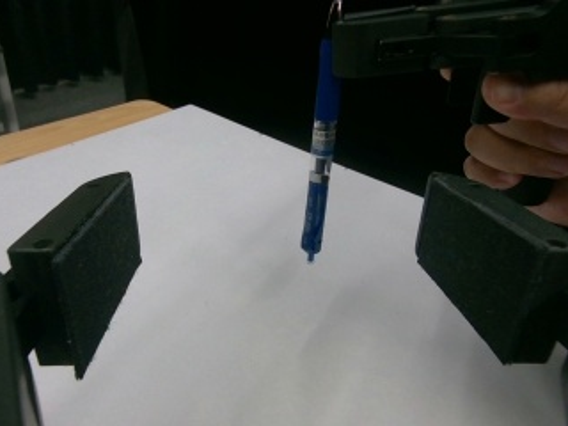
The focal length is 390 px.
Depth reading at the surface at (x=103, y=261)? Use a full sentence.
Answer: Relative to the camera, the surface at (x=103, y=261) sits at a depth of 0.083 m.
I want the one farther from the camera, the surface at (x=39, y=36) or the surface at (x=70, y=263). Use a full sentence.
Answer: As for the surface at (x=39, y=36) and the surface at (x=70, y=263), the farther away is the surface at (x=39, y=36).
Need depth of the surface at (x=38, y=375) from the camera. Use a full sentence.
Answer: The surface at (x=38, y=375) lies at roughly 0.200 m from the camera.
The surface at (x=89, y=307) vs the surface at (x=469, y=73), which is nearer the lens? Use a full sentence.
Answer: Out of the surface at (x=89, y=307) and the surface at (x=469, y=73), closest to the camera is the surface at (x=89, y=307).
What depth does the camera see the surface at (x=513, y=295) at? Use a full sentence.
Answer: In this image, the depth of the surface at (x=513, y=295) is roughly 0.083 m.
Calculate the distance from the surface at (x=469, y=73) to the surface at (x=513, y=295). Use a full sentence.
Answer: The segment joining the surface at (x=469, y=73) and the surface at (x=513, y=295) has a length of 0.160 m.
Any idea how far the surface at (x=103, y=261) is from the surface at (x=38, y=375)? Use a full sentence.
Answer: distance from the surface at (x=103, y=261) to the surface at (x=38, y=375) is roughly 0.169 m
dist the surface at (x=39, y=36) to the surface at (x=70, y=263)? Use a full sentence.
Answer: distance from the surface at (x=39, y=36) to the surface at (x=70, y=263) is roughly 2.465 m
